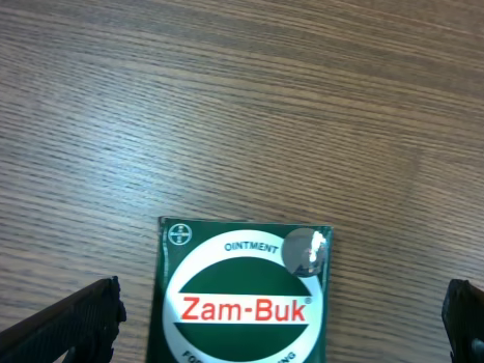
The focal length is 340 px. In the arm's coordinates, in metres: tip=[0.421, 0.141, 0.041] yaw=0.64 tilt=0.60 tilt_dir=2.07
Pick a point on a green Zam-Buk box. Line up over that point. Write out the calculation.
Green Zam-Buk box: pixel (240, 291)
Where the gripper would land: (275, 281)
Gap right in the picture ≈ -0.012 m
Gap up in the picture ≈ -0.003 m
Picture right, in the arm's axes = (cos(yaw), sin(yaw)) = (cos(0.64), sin(0.64)) = (0.802, 0.597)
Picture up, in the arm's axes = (-sin(yaw), cos(yaw)) = (-0.597, 0.802)
Move = gap right × picture right + gap up × picture up = -0.012 × (0.802, 0.597) + (-0.003) × (-0.597, 0.802) = (-0.008, -0.010) m
Target = tip + move = (0.421, 0.141) + (-0.008, -0.010) = (0.413, 0.131) m
Distance to move = √((-0.008)² + (-0.010)²) = 0.013 m
Lined up before the move (within 0.02 m)? 0.013 < 0.02, so yes
